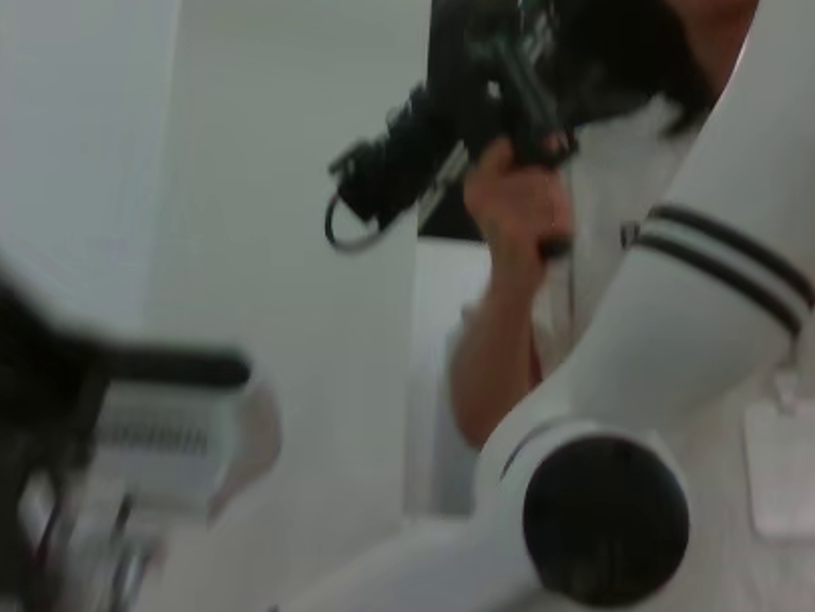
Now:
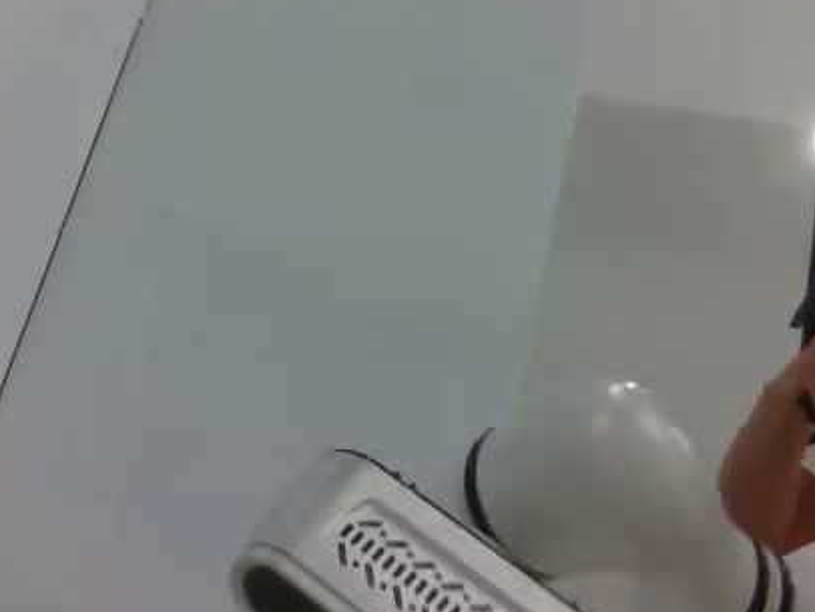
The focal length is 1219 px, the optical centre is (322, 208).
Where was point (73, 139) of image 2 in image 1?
out of view
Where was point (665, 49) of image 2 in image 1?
out of view
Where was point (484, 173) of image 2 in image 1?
out of view
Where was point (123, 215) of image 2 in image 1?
out of view
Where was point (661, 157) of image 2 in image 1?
out of view
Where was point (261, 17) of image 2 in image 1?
out of view
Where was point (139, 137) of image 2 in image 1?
out of view
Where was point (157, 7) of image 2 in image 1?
out of view
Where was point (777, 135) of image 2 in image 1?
out of view
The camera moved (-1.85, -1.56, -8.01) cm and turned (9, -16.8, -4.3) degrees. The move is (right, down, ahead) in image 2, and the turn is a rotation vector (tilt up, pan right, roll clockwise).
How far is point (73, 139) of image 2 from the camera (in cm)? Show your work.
Same point in image 1: out of view, so can't triangulate
Depth by eye ≈ 101.4 cm
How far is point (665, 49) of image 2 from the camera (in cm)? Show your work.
Same point in image 1: out of view, so can't triangulate
Depth by eye ≈ 225.3 cm
